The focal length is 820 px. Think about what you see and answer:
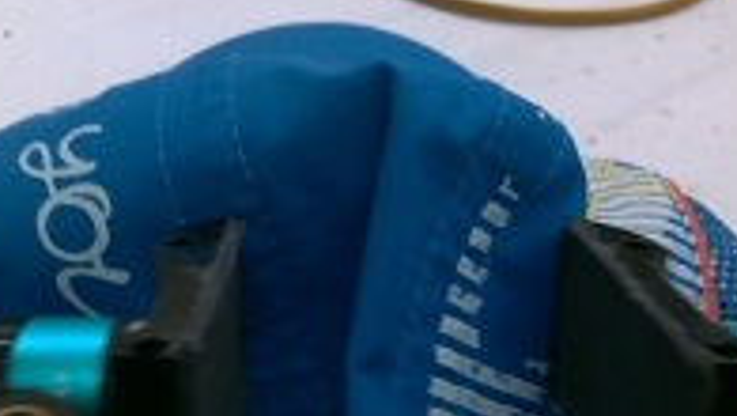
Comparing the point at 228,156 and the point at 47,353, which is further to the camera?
the point at 228,156

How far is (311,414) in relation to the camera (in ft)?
0.314

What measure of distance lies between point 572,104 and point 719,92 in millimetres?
51

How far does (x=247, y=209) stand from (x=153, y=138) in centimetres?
1.5

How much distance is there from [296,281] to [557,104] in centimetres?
19.2

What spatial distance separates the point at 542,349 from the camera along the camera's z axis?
0.326 ft

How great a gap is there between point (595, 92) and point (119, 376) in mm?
233

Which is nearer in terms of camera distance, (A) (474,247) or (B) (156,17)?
(A) (474,247)

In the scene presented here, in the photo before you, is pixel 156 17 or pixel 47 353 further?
pixel 156 17

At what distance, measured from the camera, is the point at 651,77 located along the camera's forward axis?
28.6 cm

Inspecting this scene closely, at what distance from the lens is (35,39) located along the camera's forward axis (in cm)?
30.2

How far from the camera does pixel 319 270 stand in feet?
0.317

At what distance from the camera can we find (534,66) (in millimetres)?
292

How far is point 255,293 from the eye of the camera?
0.097 m

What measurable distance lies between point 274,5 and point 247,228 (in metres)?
0.248

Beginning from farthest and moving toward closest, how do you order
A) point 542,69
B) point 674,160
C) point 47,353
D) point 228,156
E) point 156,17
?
1. point 156,17
2. point 542,69
3. point 674,160
4. point 228,156
5. point 47,353

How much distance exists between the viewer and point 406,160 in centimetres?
9.3

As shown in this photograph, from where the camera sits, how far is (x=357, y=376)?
3.57 inches

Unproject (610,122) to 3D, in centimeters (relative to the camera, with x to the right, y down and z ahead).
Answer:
(7.5, -2.6, 26.2)

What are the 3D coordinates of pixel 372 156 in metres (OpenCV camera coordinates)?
(0.000, -0.006, 0.096)

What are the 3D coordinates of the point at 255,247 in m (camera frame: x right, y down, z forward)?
(-0.013, 0.005, 0.096)

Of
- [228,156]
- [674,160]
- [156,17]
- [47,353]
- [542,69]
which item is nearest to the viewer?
[47,353]
